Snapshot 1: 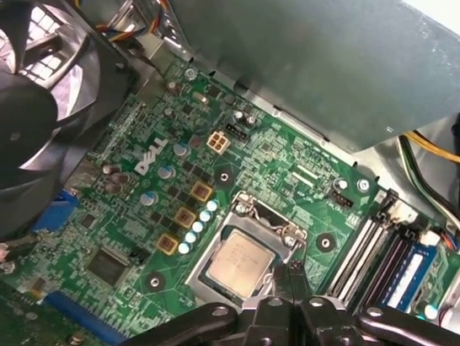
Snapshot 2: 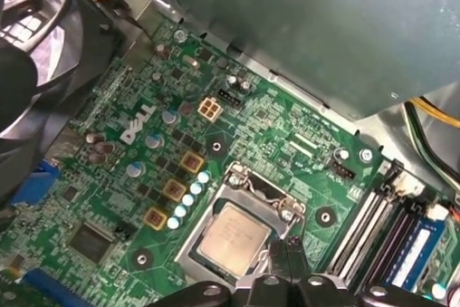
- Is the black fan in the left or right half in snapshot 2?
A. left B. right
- A
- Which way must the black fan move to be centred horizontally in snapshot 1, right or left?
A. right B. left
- A
